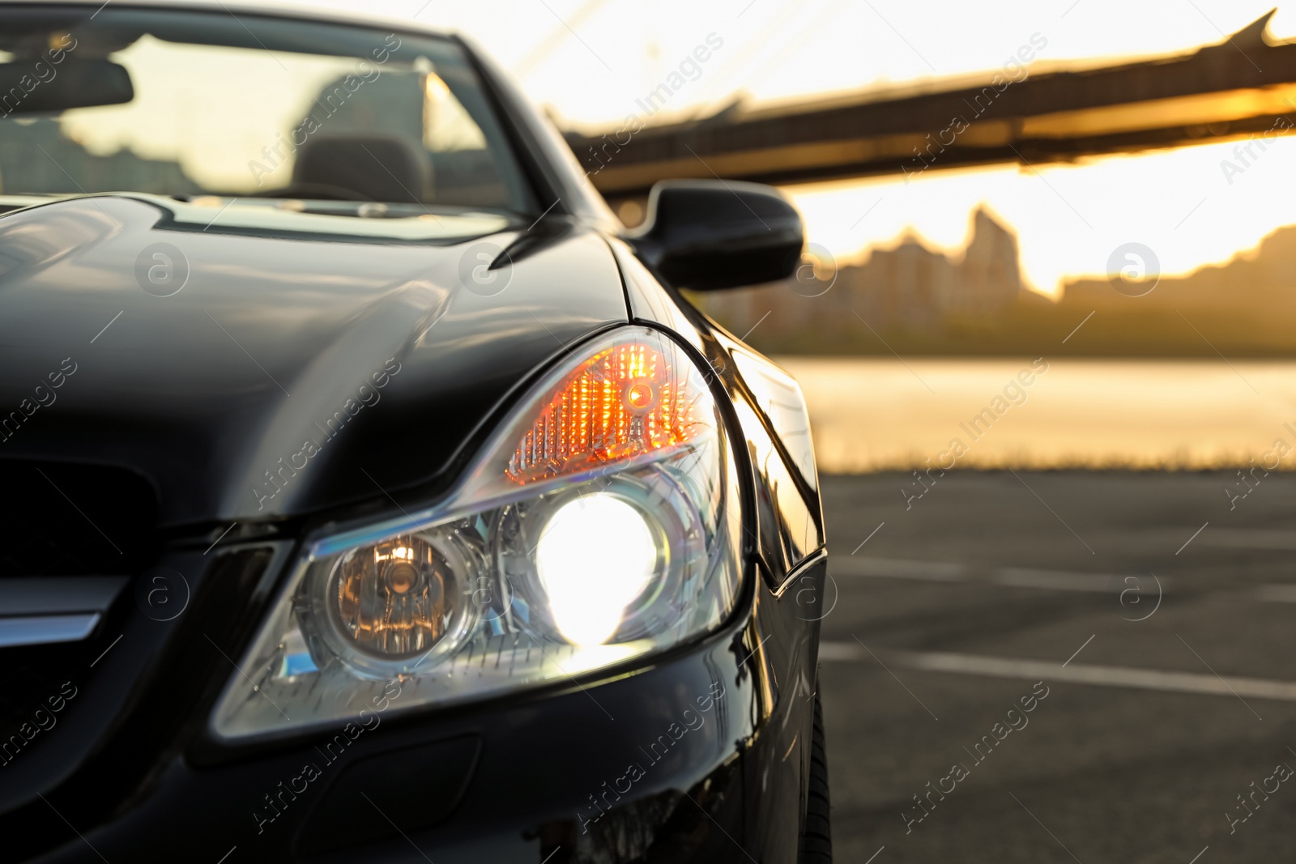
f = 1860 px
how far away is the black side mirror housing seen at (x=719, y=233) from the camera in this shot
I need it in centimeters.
243.2
